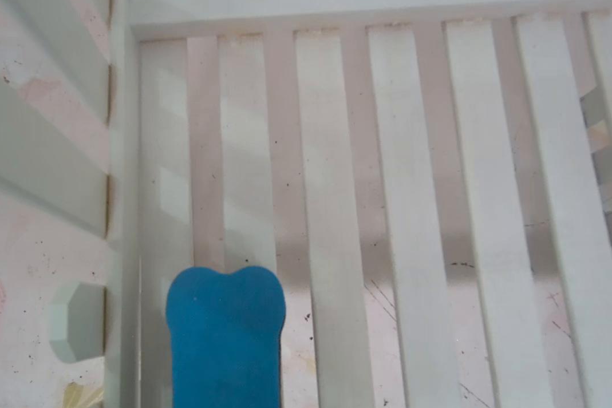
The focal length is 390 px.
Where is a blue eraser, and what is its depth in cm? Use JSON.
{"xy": [224, 311], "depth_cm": 12.1}
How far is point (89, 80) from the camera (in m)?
0.12
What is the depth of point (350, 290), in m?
0.14
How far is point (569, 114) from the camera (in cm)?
15.1
